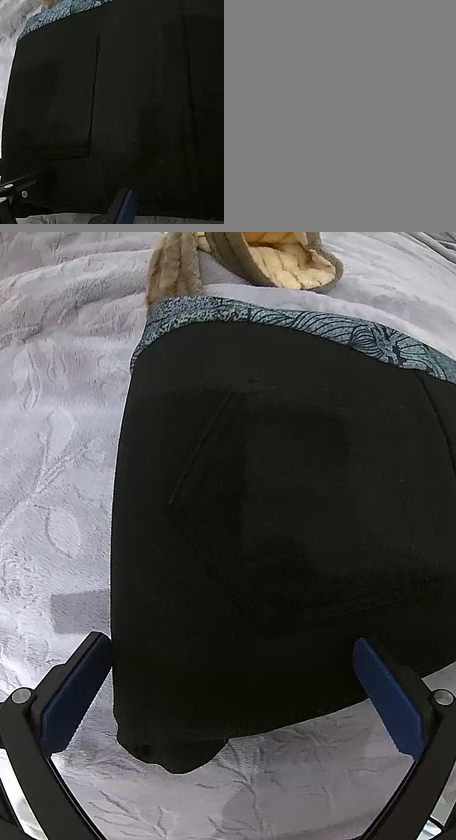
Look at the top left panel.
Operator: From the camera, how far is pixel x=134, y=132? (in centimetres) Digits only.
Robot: 14.3
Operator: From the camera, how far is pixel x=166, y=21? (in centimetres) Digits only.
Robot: 14.8
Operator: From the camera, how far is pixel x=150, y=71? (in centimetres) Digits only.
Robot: 14.6
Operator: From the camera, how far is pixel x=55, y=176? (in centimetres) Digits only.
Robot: 18.0
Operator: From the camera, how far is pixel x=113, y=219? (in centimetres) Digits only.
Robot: 9.2
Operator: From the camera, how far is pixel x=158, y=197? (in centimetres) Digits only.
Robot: 12.9
